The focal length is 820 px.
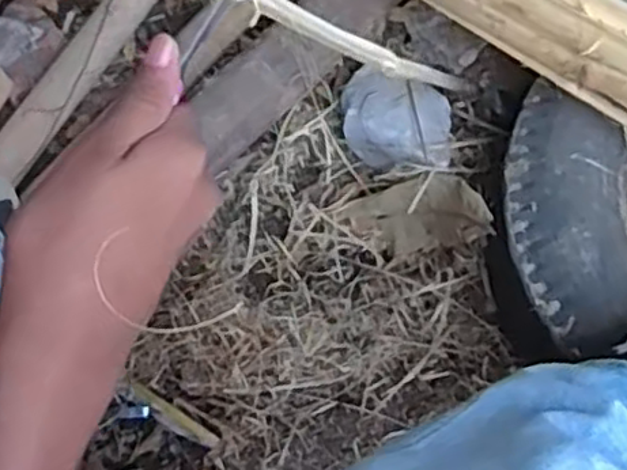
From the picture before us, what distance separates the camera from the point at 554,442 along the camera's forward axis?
50.4cm

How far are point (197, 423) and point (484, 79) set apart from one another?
511 mm

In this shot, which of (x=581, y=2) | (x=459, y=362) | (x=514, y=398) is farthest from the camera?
(x=459, y=362)

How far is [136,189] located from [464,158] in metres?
0.63

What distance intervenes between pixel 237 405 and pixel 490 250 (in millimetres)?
310

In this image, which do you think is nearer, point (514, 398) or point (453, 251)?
point (514, 398)

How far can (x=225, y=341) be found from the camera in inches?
32.37

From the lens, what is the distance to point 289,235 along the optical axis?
0.89m

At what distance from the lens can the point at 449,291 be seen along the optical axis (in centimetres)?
85.7

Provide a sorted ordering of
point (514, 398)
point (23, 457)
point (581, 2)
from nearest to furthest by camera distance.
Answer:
point (23, 457), point (514, 398), point (581, 2)

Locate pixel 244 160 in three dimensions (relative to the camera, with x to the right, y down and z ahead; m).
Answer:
(-0.077, -0.082, 0.908)

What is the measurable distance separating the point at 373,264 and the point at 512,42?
0.861 feet

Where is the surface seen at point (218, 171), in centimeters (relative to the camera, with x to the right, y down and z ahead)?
(-10.4, -6.9, 89.6)

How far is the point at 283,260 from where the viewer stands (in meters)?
0.88

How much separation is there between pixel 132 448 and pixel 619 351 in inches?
18.80

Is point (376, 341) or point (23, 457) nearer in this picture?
point (23, 457)

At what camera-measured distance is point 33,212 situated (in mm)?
303

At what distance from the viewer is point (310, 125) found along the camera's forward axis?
3.029ft

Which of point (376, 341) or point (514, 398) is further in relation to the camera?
point (376, 341)

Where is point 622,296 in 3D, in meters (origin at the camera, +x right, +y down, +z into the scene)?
(0.267, 0.054, 0.724)

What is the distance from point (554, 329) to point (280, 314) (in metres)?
0.27

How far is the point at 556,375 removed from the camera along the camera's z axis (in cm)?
61.8

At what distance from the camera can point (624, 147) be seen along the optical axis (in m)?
0.80
